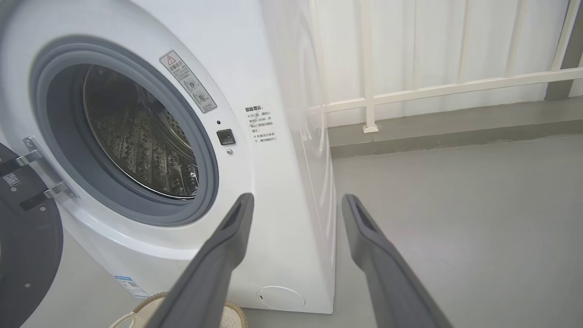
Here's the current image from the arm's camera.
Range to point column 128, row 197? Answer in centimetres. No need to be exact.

46 cm

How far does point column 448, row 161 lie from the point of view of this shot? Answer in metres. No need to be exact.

0.88 m

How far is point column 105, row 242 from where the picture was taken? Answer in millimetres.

485 mm

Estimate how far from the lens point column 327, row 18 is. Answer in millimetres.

871 mm

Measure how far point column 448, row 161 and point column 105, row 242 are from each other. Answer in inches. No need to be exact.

45 in

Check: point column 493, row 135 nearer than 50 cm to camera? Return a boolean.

false

